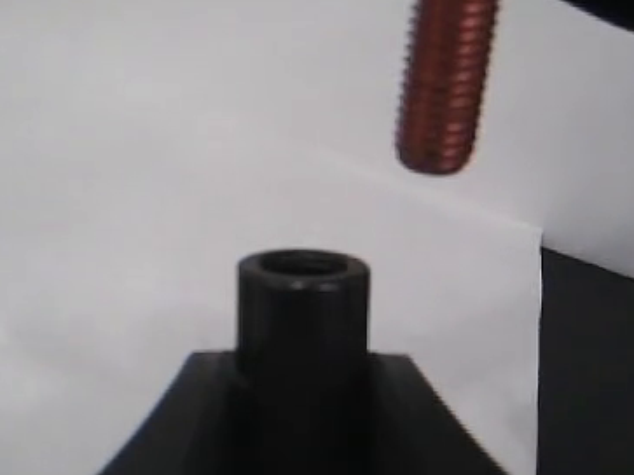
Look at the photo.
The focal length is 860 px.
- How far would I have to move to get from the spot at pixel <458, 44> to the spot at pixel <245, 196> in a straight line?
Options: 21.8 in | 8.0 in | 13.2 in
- 21.8 in
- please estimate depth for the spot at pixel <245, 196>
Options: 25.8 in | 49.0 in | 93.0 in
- 25.8 in
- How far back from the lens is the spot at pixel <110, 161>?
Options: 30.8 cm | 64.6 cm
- 64.6 cm
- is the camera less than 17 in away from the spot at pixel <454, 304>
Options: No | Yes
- No
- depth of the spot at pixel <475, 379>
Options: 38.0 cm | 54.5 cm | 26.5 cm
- 54.5 cm
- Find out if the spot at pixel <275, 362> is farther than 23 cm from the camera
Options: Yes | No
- No
